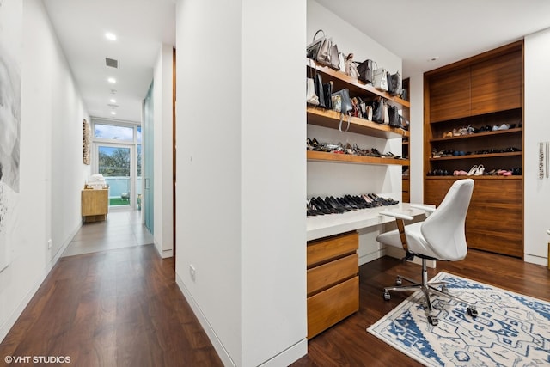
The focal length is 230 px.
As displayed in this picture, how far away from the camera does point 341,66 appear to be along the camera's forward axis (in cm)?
239

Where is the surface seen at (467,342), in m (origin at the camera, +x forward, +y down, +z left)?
(1.54, 1.08, -1.30)

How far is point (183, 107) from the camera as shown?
2213 millimetres

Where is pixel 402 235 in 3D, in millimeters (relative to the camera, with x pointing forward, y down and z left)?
(2025, 459, -1137)

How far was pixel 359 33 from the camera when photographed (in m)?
3.01

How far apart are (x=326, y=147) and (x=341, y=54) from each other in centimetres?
101

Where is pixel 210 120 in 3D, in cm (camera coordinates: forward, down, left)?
(156, -43, 44)

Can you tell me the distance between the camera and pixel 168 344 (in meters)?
1.53

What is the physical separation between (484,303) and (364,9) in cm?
324

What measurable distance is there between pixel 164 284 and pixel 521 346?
2959mm

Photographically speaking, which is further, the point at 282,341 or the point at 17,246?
the point at 17,246

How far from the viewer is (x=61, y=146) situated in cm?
323

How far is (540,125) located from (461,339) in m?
3.25

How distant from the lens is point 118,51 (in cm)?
343

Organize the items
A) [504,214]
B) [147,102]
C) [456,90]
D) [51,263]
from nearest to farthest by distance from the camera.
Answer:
[51,263] → [504,214] → [456,90] → [147,102]

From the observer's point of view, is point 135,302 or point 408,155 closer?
point 135,302

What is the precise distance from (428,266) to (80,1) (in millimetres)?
5018

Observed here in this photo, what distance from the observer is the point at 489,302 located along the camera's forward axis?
205cm

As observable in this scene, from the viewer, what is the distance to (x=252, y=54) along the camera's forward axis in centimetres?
120

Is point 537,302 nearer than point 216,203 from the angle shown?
No

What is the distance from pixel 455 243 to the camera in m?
1.86

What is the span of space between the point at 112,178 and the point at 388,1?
28.1 ft

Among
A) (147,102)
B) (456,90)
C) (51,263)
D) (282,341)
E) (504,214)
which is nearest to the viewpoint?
(282,341)
